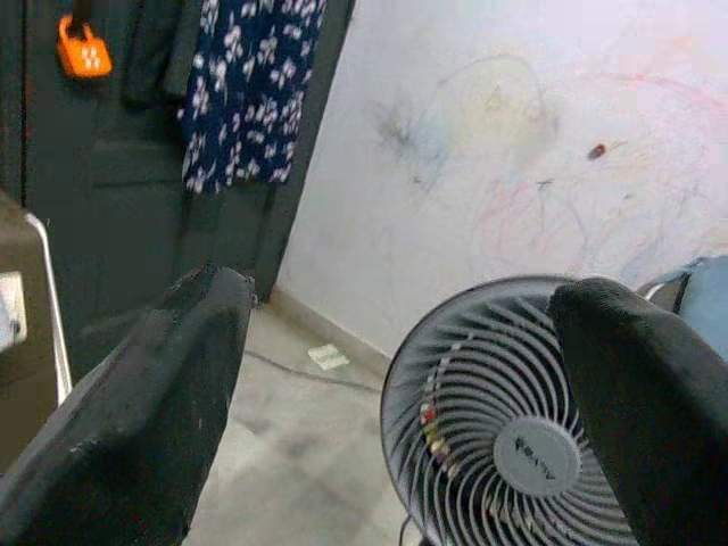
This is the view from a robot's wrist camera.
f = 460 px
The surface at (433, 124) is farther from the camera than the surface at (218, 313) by 113.8 cm.
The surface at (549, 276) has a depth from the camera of 36.4 cm.
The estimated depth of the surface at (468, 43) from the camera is 113.7 cm.
